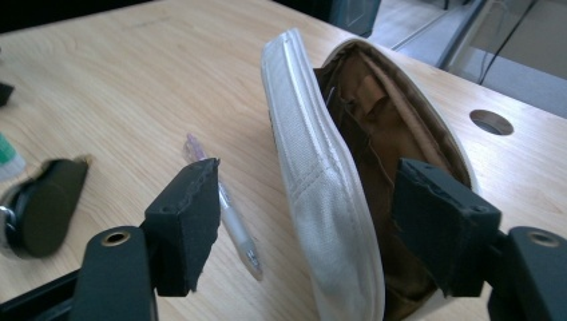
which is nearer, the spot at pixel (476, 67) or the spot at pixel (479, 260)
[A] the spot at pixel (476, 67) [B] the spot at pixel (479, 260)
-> B
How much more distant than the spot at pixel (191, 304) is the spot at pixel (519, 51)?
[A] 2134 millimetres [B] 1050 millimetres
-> B
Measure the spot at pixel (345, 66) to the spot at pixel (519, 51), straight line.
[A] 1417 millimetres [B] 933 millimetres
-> A
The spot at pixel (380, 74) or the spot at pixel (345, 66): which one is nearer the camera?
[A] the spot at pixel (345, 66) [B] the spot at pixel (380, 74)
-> B
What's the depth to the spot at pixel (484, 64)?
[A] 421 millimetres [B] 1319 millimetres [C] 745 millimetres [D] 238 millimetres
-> B
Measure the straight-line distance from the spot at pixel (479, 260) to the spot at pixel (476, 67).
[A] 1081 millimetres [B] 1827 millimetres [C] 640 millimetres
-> B
